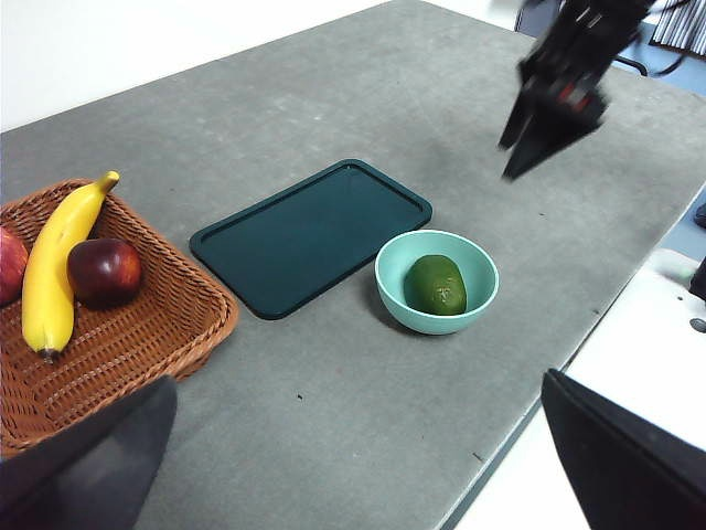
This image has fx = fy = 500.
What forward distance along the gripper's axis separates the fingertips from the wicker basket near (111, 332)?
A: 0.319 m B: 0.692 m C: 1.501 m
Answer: A
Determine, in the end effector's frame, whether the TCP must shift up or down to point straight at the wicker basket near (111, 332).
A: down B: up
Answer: A
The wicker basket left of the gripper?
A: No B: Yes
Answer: B
